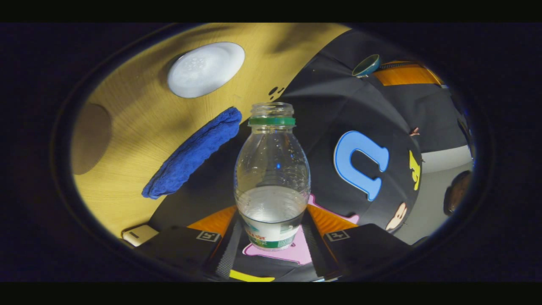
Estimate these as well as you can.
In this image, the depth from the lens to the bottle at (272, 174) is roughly 9.2 centimeters.
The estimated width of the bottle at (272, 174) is 6.2 centimeters.
